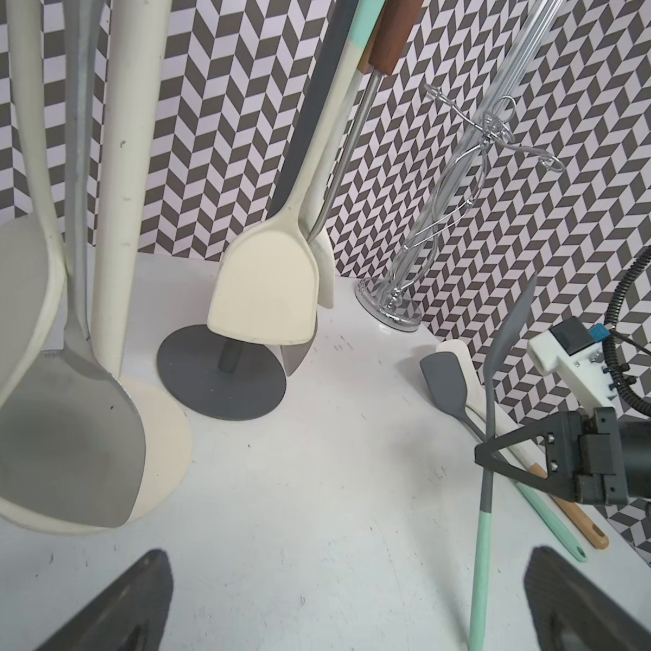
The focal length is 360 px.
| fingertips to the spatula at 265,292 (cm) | 24 |
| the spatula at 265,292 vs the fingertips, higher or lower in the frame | higher |
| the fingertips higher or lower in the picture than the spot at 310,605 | higher |
